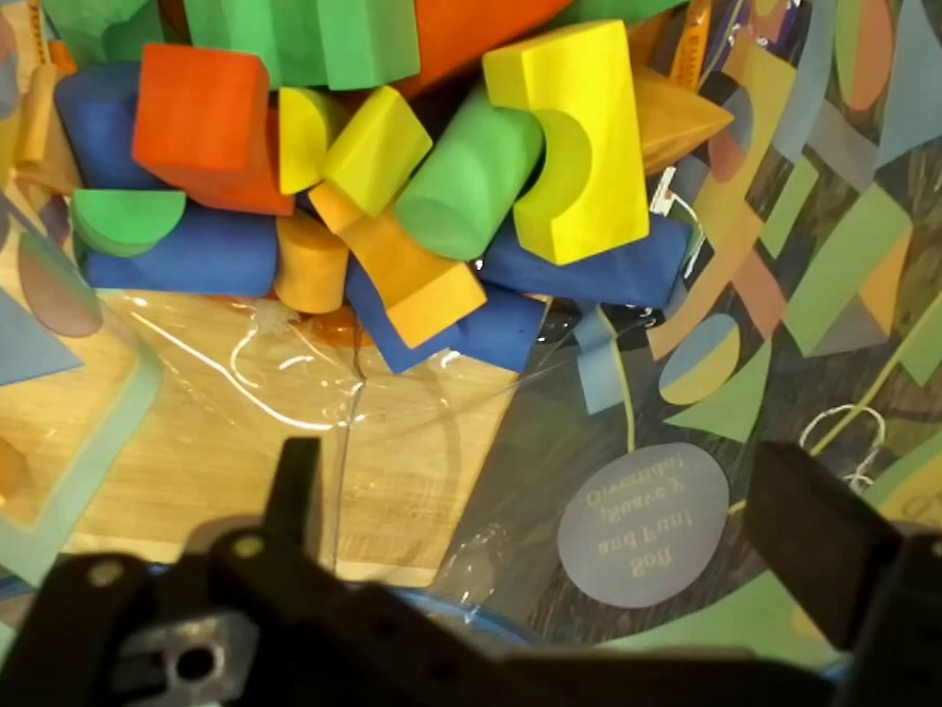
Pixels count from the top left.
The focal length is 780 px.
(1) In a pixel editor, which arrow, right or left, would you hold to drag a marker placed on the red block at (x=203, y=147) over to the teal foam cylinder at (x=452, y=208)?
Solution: right
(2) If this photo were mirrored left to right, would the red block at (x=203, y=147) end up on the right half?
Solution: yes
